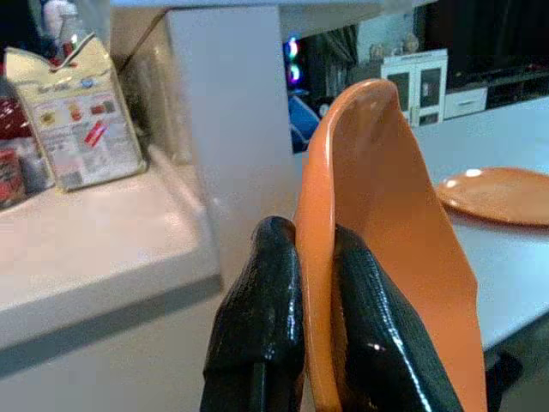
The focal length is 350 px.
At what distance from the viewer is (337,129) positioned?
0.121 meters

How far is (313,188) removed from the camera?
0.084m

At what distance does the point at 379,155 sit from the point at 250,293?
0.130 metres

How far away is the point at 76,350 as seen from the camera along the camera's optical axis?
29.5 cm

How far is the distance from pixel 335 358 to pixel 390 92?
11.4cm

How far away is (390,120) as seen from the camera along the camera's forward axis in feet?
0.517

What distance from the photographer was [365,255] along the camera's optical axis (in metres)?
0.071

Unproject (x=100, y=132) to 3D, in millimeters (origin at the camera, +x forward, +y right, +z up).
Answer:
(547, -278, 115)

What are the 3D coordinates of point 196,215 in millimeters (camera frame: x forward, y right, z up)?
(296, -68, -7)

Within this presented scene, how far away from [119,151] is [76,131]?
0.217ft

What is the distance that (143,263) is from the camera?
288 mm

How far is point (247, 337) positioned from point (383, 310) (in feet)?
0.079

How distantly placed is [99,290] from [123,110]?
14.60 inches

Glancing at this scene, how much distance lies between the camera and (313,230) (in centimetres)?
7.8

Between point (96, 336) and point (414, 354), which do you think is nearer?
point (414, 354)

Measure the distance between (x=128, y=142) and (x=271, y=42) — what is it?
1.242 feet

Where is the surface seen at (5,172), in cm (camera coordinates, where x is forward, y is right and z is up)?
(52.4, -41.0, 5.0)

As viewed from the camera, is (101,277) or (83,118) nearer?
(101,277)

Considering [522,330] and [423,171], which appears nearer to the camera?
[423,171]

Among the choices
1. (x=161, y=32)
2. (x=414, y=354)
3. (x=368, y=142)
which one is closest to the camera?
(x=414, y=354)

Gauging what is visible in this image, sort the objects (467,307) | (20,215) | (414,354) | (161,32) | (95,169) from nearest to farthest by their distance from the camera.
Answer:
(414,354)
(467,307)
(161,32)
(20,215)
(95,169)

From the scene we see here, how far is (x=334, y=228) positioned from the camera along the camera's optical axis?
0.079 m

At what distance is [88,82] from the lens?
52.4 cm
